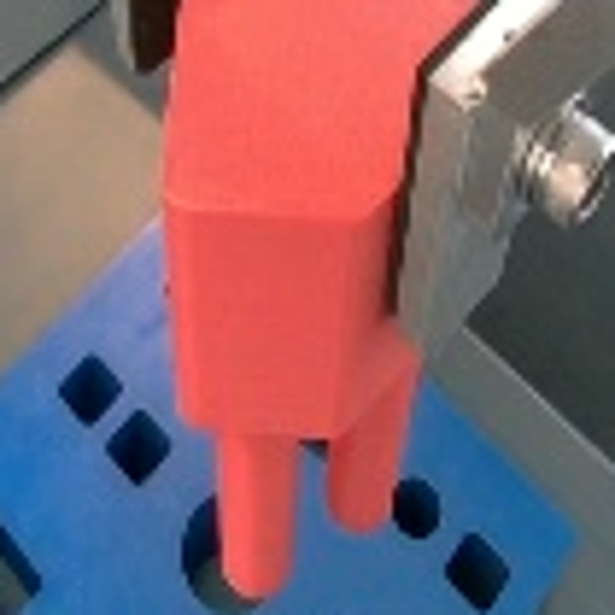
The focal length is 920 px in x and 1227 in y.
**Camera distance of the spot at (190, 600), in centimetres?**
Around 37.7 cm.

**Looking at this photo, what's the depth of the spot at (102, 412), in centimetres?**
It's roughly 44.8 cm from the lens.

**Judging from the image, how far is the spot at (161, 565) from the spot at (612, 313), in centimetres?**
Approximately 23.3 cm.

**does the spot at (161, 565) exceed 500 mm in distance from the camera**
no

